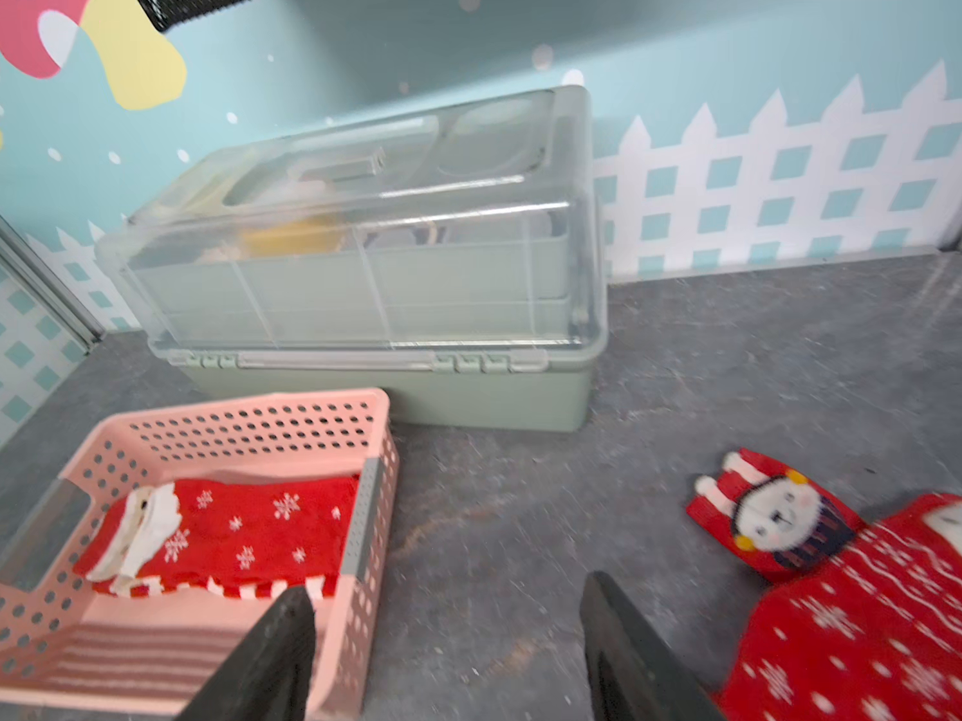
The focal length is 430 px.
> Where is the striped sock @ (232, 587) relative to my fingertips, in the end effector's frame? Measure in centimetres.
17.0 cm to the left, then 21.4 cm down, then 17.8 cm forward.
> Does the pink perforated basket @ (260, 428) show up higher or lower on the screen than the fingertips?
Higher.
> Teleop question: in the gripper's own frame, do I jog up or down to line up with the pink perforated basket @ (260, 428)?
Down.
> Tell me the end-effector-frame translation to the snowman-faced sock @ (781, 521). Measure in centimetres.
23.2 cm to the right, then 12.8 cm down, then 16.1 cm forward.
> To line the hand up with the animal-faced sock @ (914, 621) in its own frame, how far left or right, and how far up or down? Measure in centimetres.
25.8 cm to the right, then 13.0 cm down.
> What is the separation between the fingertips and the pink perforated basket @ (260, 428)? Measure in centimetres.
36.3 cm.
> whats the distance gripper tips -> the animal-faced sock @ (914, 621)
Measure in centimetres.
30.4 cm.
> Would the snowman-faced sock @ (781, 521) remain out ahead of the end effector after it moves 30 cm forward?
No.
